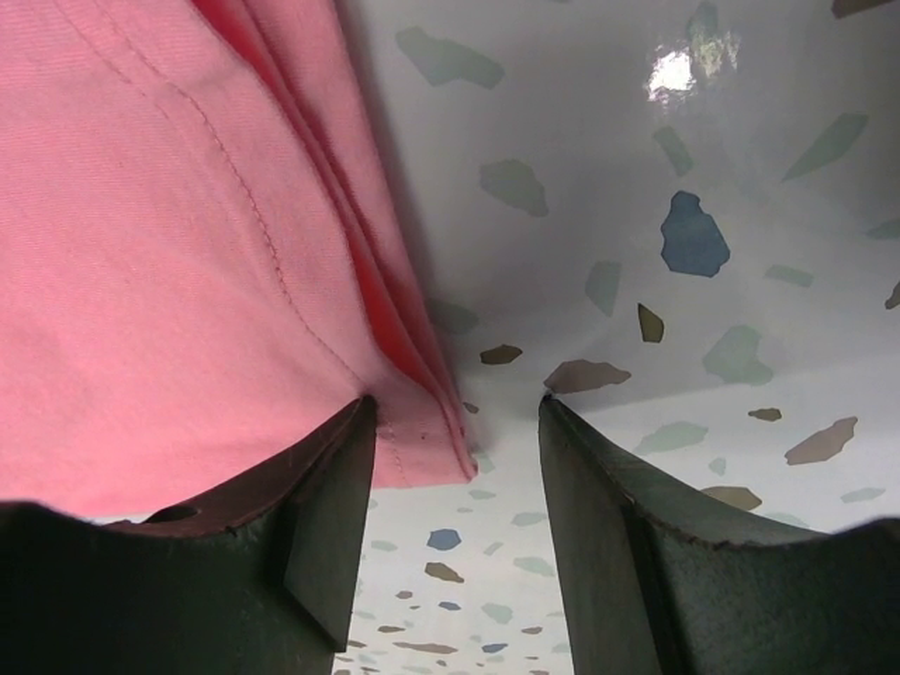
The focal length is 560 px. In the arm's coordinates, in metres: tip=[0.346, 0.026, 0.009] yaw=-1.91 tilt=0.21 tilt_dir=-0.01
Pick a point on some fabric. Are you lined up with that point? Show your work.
Fabric: at (211, 288)
Spot straight below the gripper: (456, 412)
Gap right in the picture ≈ -0.057 m
Gap up in the picture ≈ 0.037 m
Picture right, in the arm's axes = (cos(yaw), sin(yaw)) = (cos(-1.91), sin(-1.91)) = (-0.333, -0.943)
Picture up, in the arm's axes = (-sin(yaw), cos(yaw)) = (0.943, -0.333)
Move = gap right × picture right + gap up × picture up = -0.057 × (-0.333, -0.943) + 0.037 × (0.943, -0.333) = (0.054, 0.041) m
New position = tip + move = (0.346, 0.026) + (0.054, 0.041) = (0.400, 0.067) m
Length of the move = √(0.054² + 0.041²) = 0.068 m
Lined up (within 0.02 m)? 0.068 ≥ 0.02, so no
